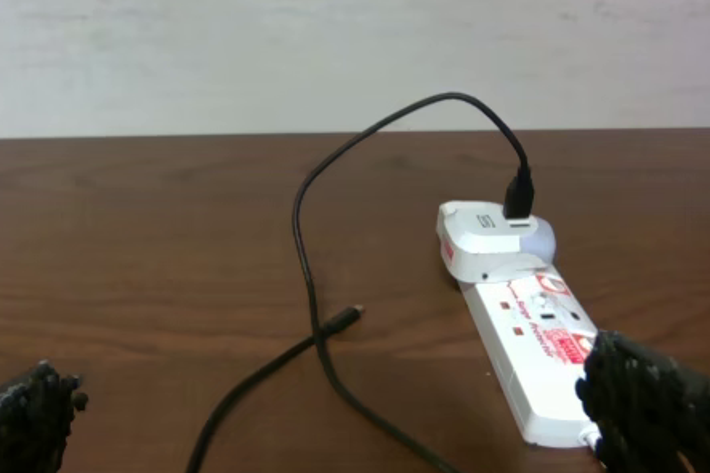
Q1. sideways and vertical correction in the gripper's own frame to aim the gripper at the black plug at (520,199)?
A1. You'd move 13.8 centimetres to the right and 6.5 centimetres down.

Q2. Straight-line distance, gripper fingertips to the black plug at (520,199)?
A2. 28.4 centimetres from the fingertips.

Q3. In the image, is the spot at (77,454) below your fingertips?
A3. Yes.

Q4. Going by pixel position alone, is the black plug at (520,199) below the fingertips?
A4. No.

